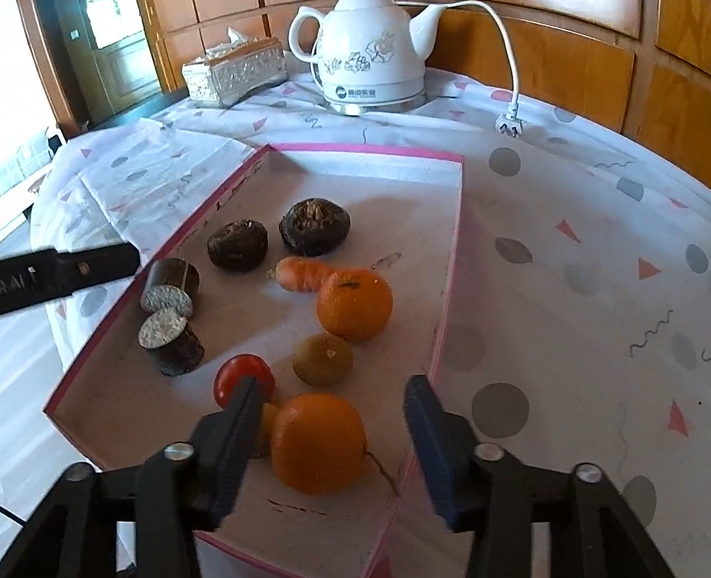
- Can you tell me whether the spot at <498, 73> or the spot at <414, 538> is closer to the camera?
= spot at <414, 538>
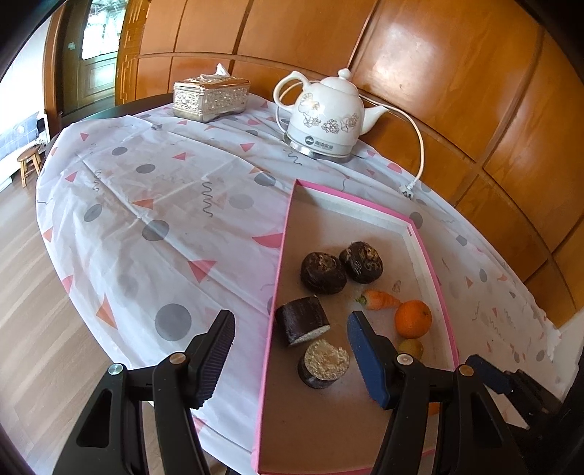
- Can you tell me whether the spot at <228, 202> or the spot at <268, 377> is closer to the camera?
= spot at <268, 377>
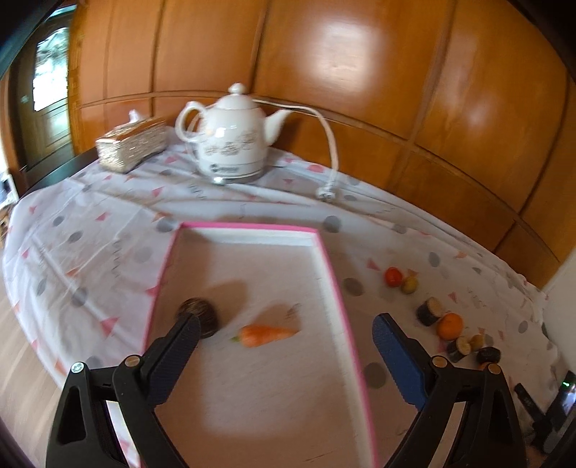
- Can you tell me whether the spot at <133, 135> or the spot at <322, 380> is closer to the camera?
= spot at <322, 380>
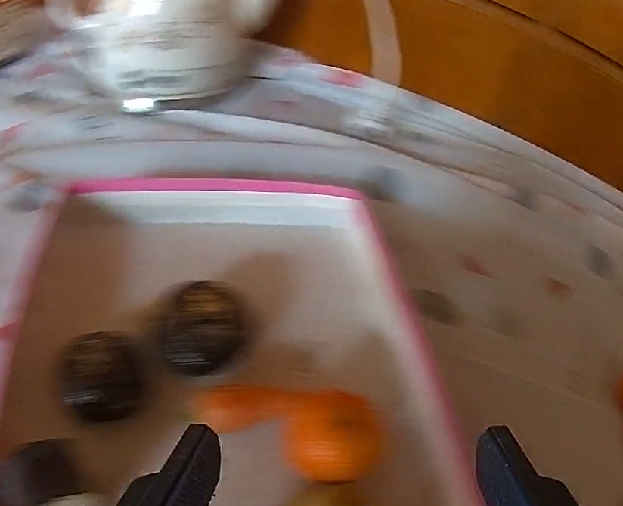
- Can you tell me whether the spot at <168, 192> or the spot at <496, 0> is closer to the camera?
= spot at <168, 192>
